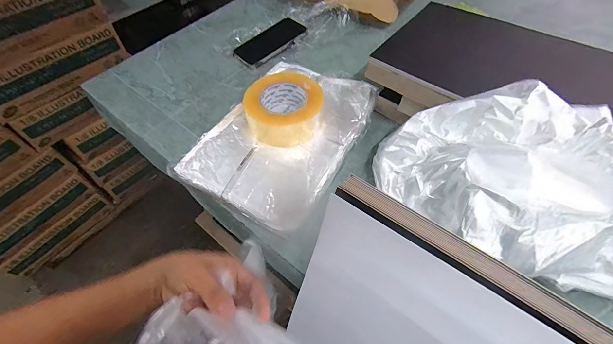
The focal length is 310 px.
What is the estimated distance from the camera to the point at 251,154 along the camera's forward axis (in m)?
0.504

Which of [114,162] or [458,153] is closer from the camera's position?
[458,153]

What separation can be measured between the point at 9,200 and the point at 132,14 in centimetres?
76.2

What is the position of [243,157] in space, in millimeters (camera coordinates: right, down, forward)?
(-102, -23, 501)

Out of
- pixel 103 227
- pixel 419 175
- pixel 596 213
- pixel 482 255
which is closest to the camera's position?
pixel 482 255

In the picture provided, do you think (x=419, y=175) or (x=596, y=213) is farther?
(x=419, y=175)

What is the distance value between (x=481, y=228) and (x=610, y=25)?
75.8 cm

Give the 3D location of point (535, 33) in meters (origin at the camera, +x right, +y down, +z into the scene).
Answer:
(0.403, -0.245, 0.540)

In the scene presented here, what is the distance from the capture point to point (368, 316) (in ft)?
1.212

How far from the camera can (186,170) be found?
0.496 metres

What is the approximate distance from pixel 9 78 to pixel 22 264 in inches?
30.12

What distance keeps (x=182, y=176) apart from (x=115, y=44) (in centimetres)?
78.5

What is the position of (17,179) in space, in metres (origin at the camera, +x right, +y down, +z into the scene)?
(-0.977, 0.026, 1.038)

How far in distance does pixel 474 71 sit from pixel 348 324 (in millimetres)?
514

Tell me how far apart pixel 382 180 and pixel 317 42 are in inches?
16.05

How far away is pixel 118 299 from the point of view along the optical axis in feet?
1.075

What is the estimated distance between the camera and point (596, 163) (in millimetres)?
322

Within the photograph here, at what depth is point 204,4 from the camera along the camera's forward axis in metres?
1.269

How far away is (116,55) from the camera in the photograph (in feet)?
3.362

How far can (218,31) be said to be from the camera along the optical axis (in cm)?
75.3

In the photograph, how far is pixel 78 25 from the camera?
953 mm

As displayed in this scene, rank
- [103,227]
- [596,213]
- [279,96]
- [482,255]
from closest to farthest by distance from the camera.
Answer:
[482,255], [596,213], [279,96], [103,227]

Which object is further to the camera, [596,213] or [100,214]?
[100,214]
